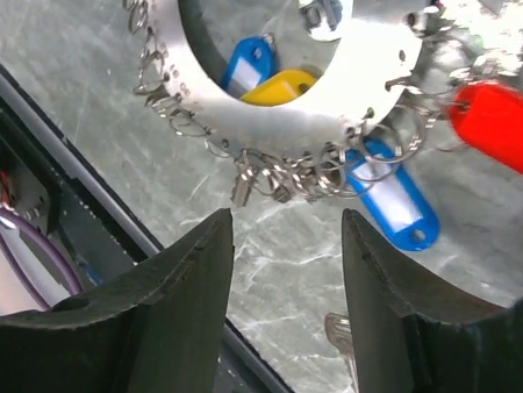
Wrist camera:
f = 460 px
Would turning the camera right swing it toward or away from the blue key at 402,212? Toward.
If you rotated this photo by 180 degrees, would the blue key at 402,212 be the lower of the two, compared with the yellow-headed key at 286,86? No.
